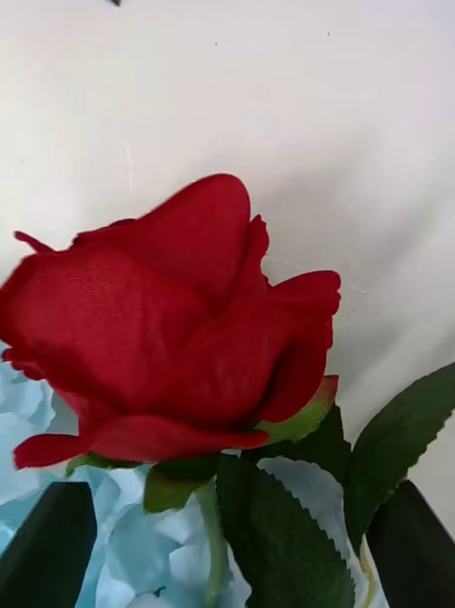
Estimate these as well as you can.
Input: How far back from the lens is the spot at (418, 281)? Give it in cm. Reply in plain English.
Output: Maybe 12.3cm.
Input: depth of the spot at (305, 254)
Give it in cm. Reply in plain English.
Output: The spot at (305, 254) sits about 12.7cm away.
Input: depth from camera for the spot at (281, 130)
Give it in cm. Reply in plain English.
Output: Close to 11.5cm.
Input: Check the photo: how much farther is the spot at (429, 465) than the spot at (374, 8)? Give it in cm. Reply in plain English.
Output: The spot at (429, 465) sits 4.5cm further back.
Input: Please determine how far apart the spot at (429, 465) and the spot at (281, 130) are. Give it in cm. Reply in plain English.
Output: Looks like 13.5cm.
Input: Could you estimate how far the spot at (415, 314) is from the camera? Give it in cm. Reply in plain English.
Output: 12.7cm.
Input: Can you estimate how far the spot at (418, 281) is from the spot at (374, 8)? Give it in cm. Reply in plain English.
Output: 7.8cm or so.
Input: I want to know how far the spot at (292, 57) is from the camera. Give it in cm. Reply in plain English.
Output: The depth is 10.8cm.
